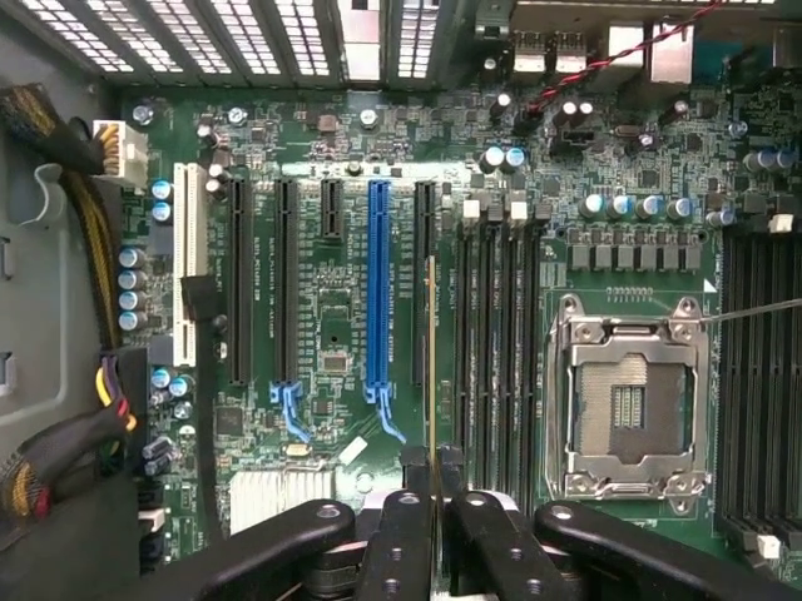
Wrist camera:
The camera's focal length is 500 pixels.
Prompt: Please tell me the depth of the motherboard near (514, 238) as seen from the camera. (in inches) No need to be exact. Spell it out.
Response: nine inches

Prompt: Please tell me the depth of the CPU socket near (628, 378) as seen from the camera. (in inches) No need to be exact. Spell it out.
Response: nine inches

Prompt: Estimate the CPU socket near (628, 378)'s real width, not how big it looks in the image. (in inches) No need to be exact. Spell it out.
Response: three inches

Prompt: Find the distance between the CPU socket near (628, 378) and the motherboard near (514, 238). (in inches) No need to be exact. Spell it out.
Response: three inches

